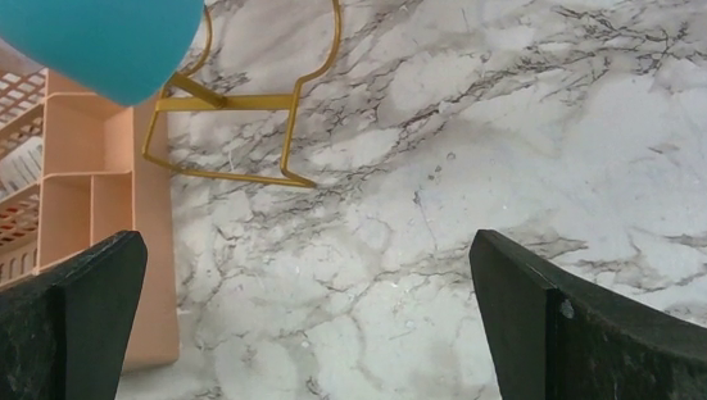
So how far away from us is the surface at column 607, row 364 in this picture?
about 8.1 cm
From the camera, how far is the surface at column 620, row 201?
about 31.8 cm
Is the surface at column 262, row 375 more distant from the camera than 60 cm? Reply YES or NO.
NO
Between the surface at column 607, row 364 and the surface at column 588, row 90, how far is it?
about 29.3 cm
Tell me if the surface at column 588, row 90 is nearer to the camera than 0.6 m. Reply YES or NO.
YES
